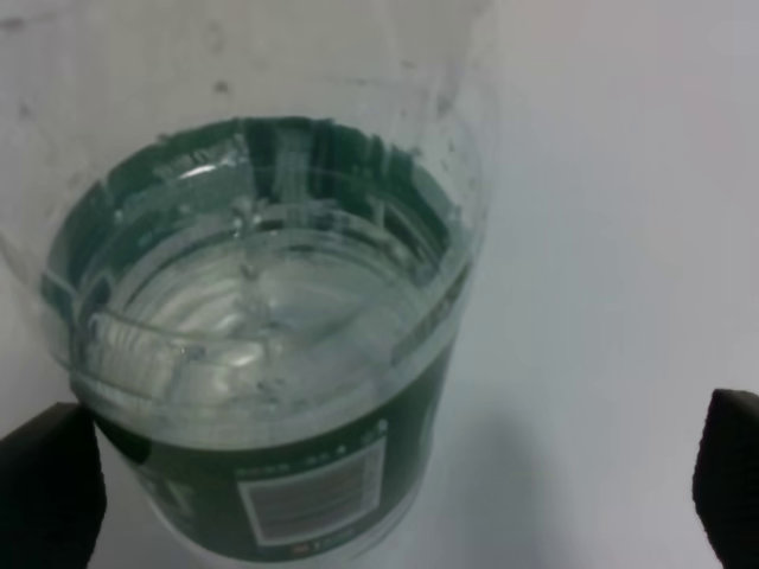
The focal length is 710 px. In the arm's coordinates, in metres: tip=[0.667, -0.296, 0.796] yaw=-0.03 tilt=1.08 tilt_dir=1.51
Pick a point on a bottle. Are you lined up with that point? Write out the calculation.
Bottle: at (298, 467)
Going straight down, the gripper lands at: (404, 472)
Error right in the picture ≈ -0.016 m
Error up in the picture ≈ -0.011 m
Picture right, in the arm's axes = (cos(yaw), sin(yaw)) = (cos(-0.03), sin(-0.03)) = (1.000, -0.030)
Picture up, in the arm's axes = (-sin(yaw), cos(yaw)) = (0.030, 1.000)
Move = error right × picture right + error up × picture up = -0.016 × (1.000, -0.030) + (-0.011) × (0.030, 1.000) = (-0.016, -0.011) m
New position = tip + move = (0.667, -0.296) + (-0.016, -0.011) = (0.651, -0.307) m
Distance to move = √((-0.016)² + (-0.011)²) = 0.019 m
Lined up (within 0.02 m)? 0.019 < 0.02, so yes
